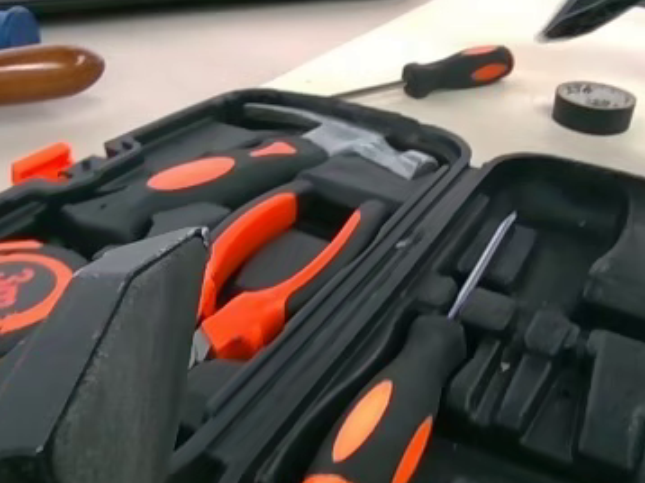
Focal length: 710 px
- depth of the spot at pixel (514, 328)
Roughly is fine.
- 0.23 meters.
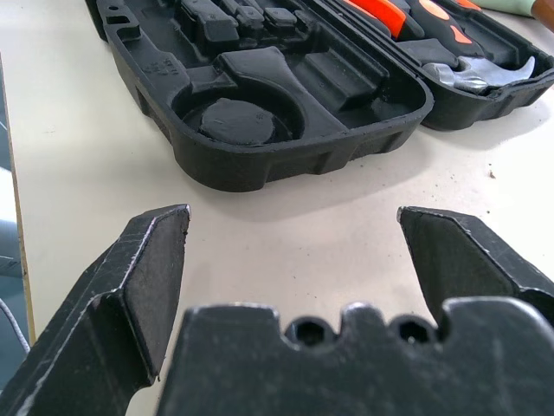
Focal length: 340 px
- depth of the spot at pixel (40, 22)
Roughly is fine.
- 0.22 meters.
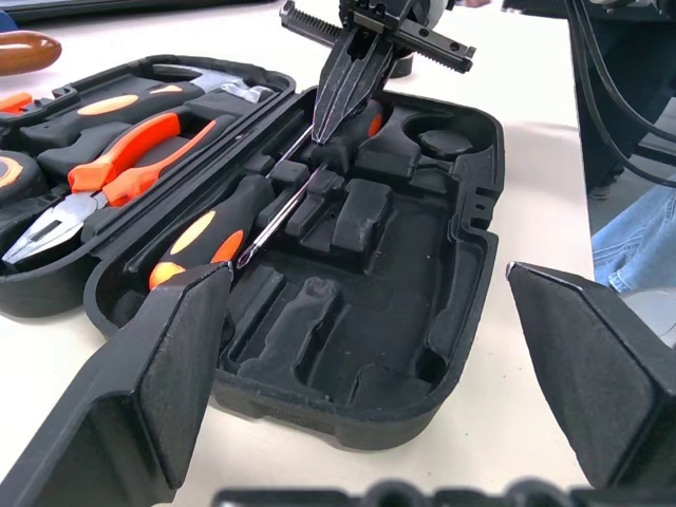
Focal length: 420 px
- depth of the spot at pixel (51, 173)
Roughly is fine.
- 0.22 meters.
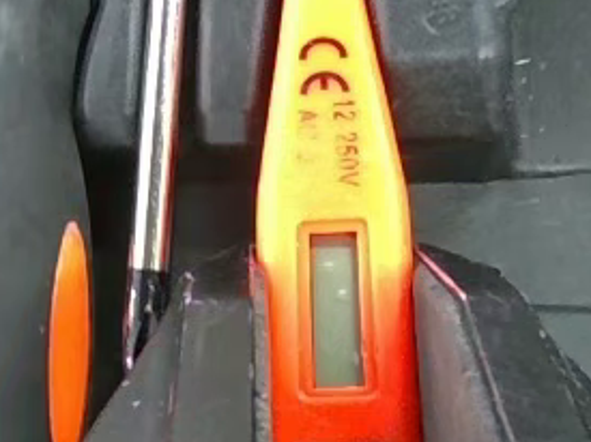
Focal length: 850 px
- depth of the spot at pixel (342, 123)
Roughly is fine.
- 0.10 meters.
